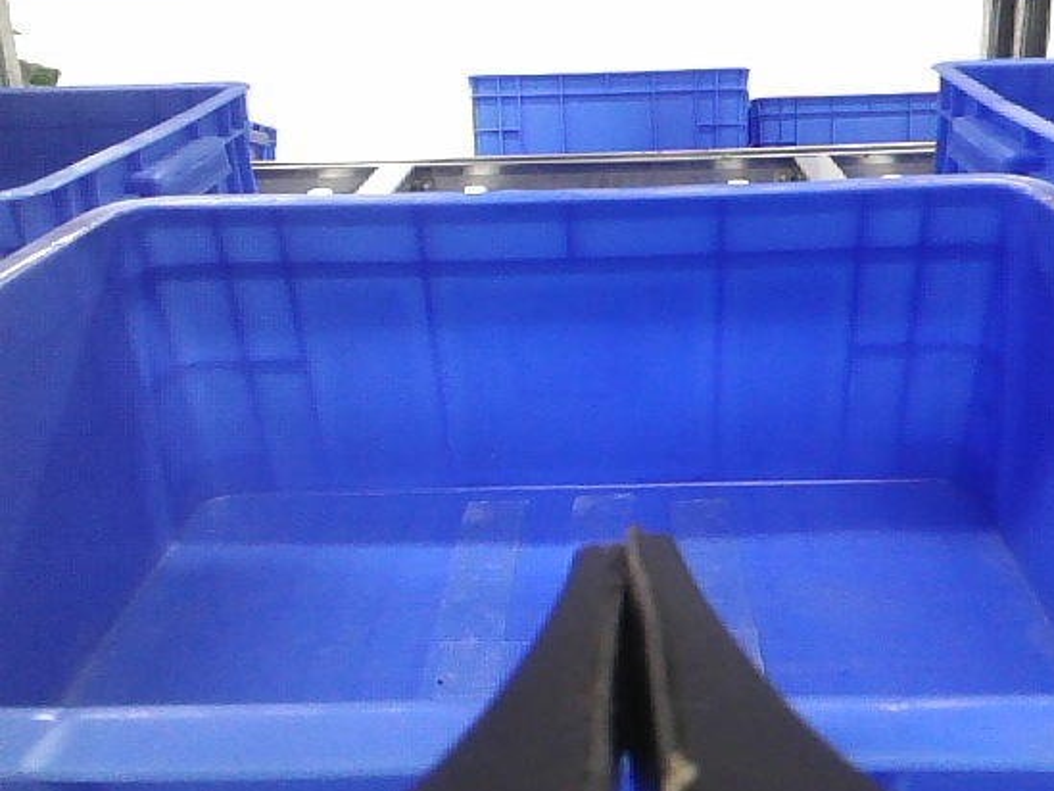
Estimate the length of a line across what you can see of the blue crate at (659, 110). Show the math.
Physical span ≈ 37.7 cm
Opposite edges: (475, 116), (748, 108)
Apparent span = √((748 - 475)² + (116 - 108)²) = 273 px
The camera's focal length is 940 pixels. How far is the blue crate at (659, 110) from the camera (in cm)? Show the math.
Depth = focal length · physical span / apparent span = 940 · 37.7 / 273 = 129.8 cm
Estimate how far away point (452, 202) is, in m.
0.42
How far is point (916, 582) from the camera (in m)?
0.41
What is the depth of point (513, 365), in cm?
45.1
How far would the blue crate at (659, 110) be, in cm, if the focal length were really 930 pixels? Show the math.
Depth = focal length · physical span / apparent span = 930 · 37.7 / 273 = 128.4 cm
